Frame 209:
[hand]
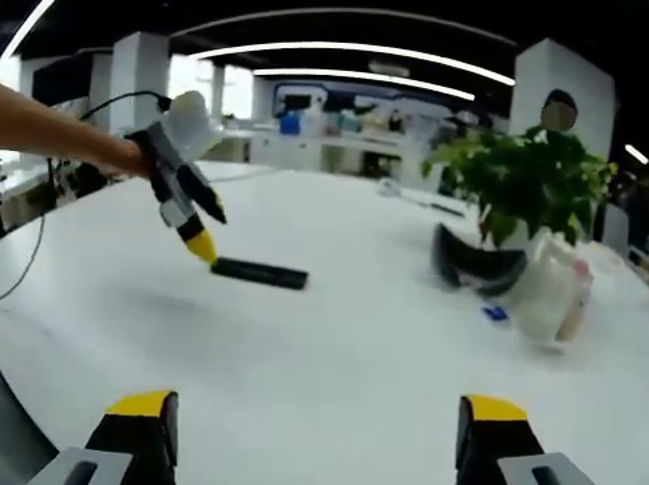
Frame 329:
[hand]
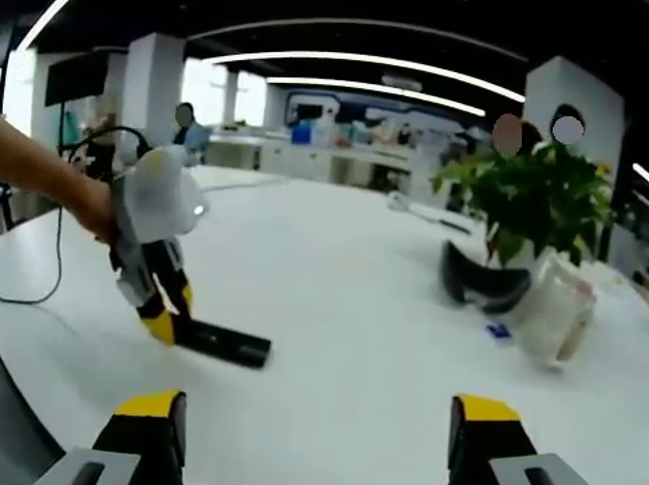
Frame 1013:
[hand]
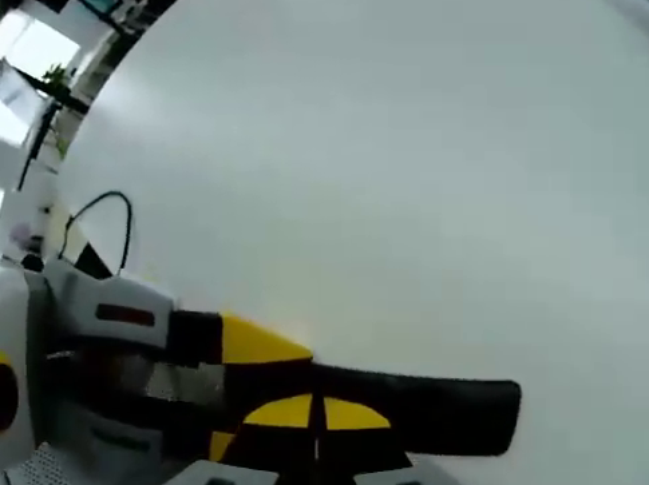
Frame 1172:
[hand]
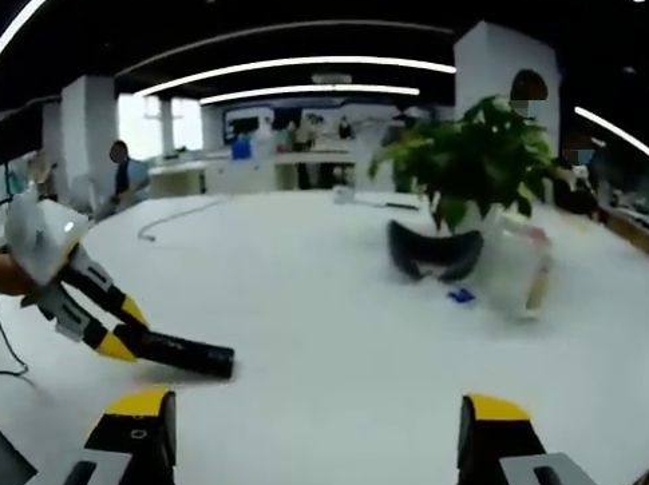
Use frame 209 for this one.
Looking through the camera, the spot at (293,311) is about 13.5 in away.
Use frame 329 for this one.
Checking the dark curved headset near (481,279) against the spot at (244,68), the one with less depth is the dark curved headset near (481,279).
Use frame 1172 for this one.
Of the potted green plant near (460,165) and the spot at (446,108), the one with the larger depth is the spot at (446,108).
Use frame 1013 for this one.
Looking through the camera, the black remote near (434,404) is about 3.9 in away.
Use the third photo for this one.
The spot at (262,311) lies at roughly 6.1 in from the camera.
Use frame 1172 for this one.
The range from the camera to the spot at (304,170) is 139.1 in.
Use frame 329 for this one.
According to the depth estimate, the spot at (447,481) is 6.3 in from the camera.
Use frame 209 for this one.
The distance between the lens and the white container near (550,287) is 11.2 in.
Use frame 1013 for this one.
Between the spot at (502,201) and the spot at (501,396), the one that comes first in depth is the spot at (501,396).
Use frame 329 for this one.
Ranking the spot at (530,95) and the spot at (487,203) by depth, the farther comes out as the spot at (530,95).
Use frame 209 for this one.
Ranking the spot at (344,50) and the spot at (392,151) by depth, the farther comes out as the spot at (344,50).
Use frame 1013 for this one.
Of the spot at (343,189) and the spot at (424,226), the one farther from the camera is the spot at (343,189).
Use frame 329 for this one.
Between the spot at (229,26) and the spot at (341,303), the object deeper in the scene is the spot at (229,26).
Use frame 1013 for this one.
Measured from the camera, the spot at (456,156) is 5.5 in away.
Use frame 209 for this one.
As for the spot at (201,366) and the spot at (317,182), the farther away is the spot at (317,182).
